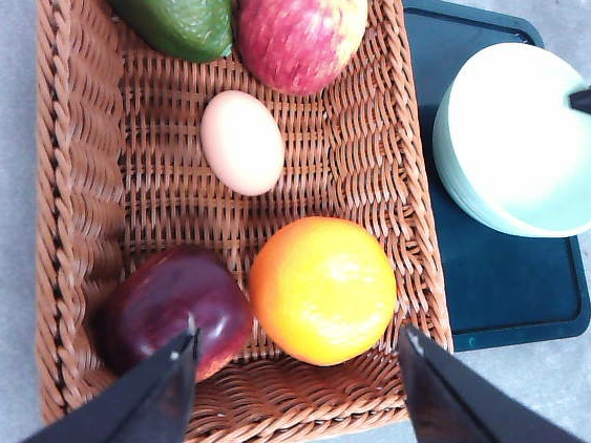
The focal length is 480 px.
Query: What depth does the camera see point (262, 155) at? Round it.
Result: Maybe 10 inches.
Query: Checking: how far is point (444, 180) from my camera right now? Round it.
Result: The camera is 13 inches from point (444, 180).
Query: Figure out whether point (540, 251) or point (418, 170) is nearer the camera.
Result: Should be point (418, 170).
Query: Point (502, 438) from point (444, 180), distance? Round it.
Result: approx 10 inches
